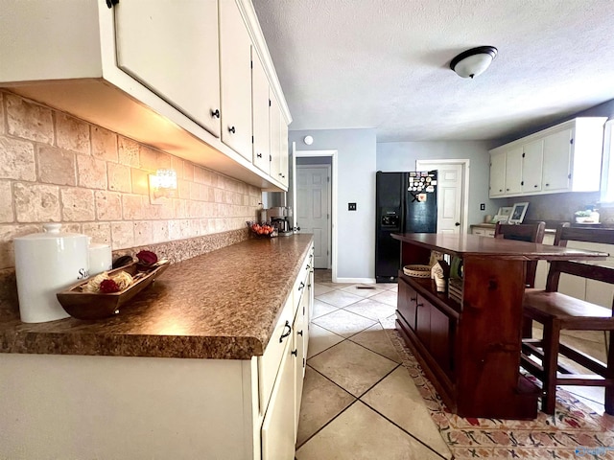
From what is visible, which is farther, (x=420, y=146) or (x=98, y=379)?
(x=420, y=146)

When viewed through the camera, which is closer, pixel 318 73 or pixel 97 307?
pixel 97 307

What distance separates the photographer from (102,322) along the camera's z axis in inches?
19.0

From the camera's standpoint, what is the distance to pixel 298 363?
1.14 meters

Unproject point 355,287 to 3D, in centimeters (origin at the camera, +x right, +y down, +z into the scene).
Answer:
(73, 86, 358)

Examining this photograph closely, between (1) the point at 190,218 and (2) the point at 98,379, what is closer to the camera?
(2) the point at 98,379

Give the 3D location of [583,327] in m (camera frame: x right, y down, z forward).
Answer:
(1.41, 0.49, 1.21)

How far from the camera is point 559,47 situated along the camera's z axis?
72.2 inches

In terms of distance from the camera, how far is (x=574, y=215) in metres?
3.06

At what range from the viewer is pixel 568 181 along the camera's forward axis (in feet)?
9.89

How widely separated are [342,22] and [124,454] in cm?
223

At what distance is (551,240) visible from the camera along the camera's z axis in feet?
9.22

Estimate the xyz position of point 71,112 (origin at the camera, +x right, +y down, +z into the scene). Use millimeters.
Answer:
(-674, -336, 682)

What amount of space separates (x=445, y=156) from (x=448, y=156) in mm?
49

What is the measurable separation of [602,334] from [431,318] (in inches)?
69.8

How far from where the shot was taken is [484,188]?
4.33 meters

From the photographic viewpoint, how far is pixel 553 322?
122cm

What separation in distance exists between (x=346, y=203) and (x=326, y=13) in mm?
2469

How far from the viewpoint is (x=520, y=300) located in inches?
47.4

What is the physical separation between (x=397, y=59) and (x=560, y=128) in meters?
2.78

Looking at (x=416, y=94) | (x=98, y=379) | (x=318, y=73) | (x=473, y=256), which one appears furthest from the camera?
(x=416, y=94)

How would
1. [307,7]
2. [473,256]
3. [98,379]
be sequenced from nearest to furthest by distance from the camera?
[98,379] → [473,256] → [307,7]

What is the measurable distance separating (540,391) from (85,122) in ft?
7.52
